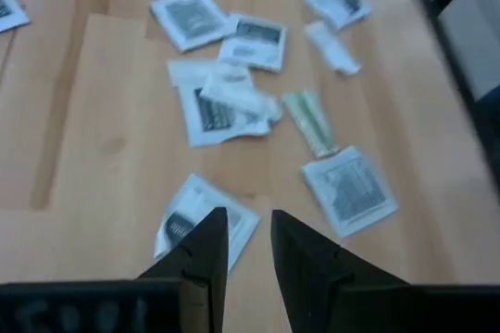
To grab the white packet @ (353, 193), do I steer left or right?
Right
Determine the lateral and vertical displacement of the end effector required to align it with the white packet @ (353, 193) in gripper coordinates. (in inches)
3.0 inches to the right / 1.2 inches down
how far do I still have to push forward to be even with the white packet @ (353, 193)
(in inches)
3.5 inches
